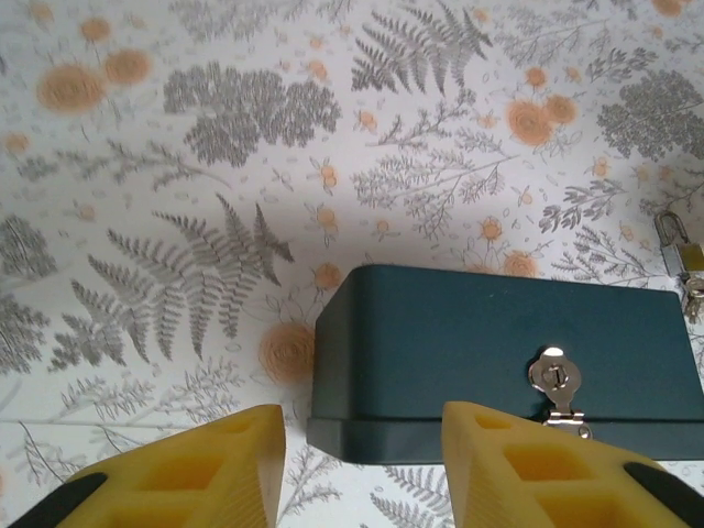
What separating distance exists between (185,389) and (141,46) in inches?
10.02

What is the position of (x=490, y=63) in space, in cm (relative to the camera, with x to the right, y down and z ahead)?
(12.5, -18.8, 39.7)

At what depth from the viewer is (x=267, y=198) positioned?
1.006ft

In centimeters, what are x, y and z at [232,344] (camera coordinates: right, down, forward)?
(-7.8, 5.1, 27.2)

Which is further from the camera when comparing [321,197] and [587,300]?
[321,197]

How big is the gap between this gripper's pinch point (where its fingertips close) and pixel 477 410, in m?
0.025

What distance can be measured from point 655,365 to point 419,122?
9.73 inches

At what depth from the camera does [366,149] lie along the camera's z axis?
338 mm

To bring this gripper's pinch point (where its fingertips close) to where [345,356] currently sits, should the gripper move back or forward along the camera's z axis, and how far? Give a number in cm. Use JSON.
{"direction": "forward", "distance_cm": 7.7}

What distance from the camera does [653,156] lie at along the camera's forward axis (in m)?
0.411

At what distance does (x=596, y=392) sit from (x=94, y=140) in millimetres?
332

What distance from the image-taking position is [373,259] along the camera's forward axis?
0.311 meters

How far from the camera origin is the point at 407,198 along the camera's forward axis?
33.3cm

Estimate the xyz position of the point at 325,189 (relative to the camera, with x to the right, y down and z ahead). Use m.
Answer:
(-0.023, -0.056, 0.319)

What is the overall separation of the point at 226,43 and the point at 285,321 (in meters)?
0.227

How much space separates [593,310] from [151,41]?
0.350 metres

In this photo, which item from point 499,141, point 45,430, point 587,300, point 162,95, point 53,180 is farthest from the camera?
point 499,141

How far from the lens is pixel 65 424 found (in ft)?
0.785

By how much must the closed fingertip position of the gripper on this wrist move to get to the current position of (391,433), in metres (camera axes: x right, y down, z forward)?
(0.011, 0.026, 0.059)

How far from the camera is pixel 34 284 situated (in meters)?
0.256

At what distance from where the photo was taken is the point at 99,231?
274 millimetres

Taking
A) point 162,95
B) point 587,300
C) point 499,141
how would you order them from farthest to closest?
point 499,141 > point 162,95 > point 587,300

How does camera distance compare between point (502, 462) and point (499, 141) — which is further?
point (499, 141)

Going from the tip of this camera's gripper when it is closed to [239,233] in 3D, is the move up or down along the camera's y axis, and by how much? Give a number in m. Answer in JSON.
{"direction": "up", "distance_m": 0.056}

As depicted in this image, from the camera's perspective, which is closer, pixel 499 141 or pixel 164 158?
pixel 164 158

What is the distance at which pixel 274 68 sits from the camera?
13.41 inches

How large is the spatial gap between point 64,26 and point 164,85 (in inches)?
3.24
